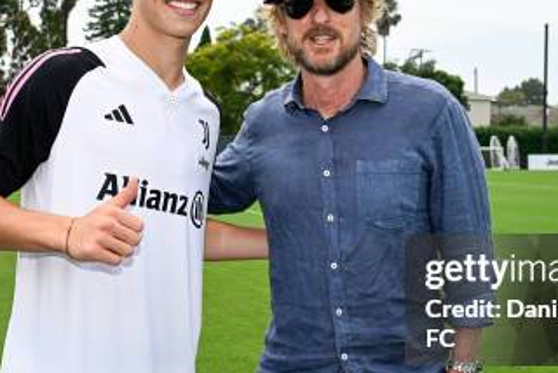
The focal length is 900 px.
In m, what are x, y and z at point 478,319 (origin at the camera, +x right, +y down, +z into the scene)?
(0.59, 0.39, 2.63)

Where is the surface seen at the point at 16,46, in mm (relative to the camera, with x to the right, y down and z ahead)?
(-16130, -8642, 55954)

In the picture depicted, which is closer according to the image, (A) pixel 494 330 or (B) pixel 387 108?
(B) pixel 387 108

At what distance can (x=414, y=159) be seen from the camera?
8.68 feet

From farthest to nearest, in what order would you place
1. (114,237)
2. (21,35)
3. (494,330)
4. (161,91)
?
(21,35)
(494,330)
(161,91)
(114,237)

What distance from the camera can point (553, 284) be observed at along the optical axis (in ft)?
13.8

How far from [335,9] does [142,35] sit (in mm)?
594

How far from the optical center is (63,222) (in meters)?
2.22

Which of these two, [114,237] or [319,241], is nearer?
[114,237]

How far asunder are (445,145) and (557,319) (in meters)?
3.49

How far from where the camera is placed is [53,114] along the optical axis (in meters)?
2.36

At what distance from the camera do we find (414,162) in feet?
8.69

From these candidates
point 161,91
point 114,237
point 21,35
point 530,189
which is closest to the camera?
point 114,237

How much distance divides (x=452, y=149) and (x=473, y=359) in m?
0.63

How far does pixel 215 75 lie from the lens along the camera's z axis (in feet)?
173

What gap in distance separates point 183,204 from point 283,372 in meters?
0.60

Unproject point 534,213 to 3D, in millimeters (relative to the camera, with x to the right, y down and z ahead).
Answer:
(5480, 580, 19145)

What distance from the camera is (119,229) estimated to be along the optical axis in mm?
2145

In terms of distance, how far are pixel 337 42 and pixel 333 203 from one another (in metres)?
0.50

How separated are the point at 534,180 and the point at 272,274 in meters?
32.6

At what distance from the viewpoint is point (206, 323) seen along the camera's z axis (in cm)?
888

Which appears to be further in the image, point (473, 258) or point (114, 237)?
point (473, 258)

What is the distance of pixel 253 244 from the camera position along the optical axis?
3.14 m
